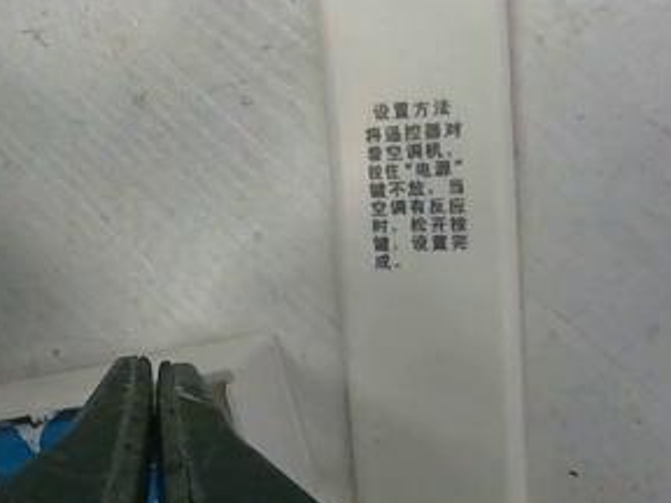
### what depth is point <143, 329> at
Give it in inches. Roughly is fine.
around 7 inches

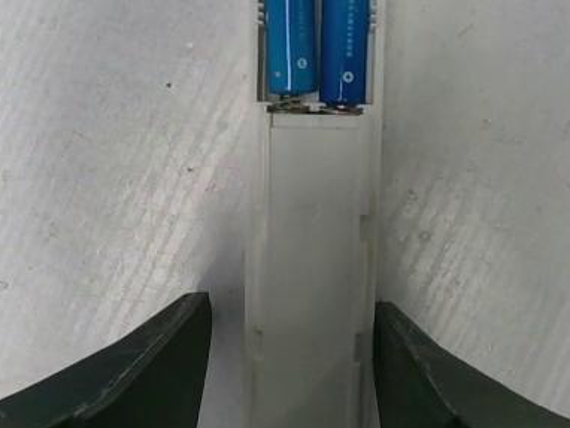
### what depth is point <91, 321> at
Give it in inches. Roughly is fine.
around 6 inches

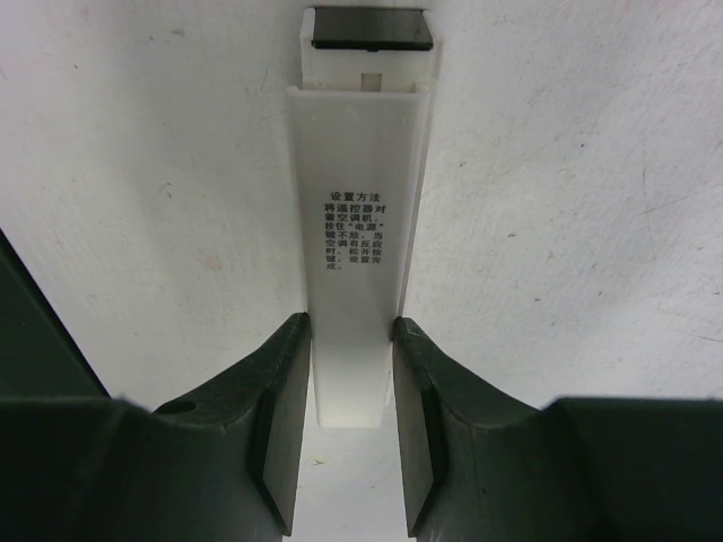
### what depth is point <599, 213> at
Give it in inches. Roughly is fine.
around 6 inches

